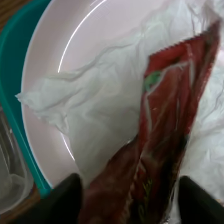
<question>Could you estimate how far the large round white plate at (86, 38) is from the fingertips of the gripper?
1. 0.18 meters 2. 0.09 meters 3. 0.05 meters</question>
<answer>2</answer>
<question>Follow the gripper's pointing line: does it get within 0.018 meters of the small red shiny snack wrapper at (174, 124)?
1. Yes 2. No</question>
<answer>2</answer>
